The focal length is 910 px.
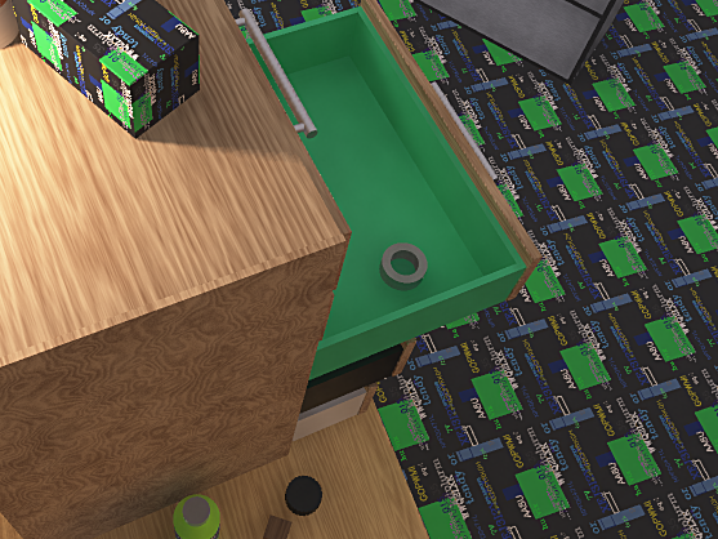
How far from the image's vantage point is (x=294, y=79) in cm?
114.5

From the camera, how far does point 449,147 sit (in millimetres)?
1030

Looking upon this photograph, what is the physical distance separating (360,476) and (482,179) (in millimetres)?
410

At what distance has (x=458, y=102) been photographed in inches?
88.03

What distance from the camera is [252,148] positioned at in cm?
69.9

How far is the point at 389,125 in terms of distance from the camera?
1131 mm

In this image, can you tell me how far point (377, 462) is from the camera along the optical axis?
3.799ft

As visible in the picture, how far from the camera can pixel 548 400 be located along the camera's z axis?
74.65 inches

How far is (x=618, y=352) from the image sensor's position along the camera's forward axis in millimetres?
1973

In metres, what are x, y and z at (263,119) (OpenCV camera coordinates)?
(-0.075, -0.119, 0.713)

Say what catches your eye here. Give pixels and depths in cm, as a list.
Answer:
- block [276,531]: 107.1 cm

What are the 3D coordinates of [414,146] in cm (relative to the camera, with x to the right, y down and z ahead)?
(6.6, -14.7, 109.5)
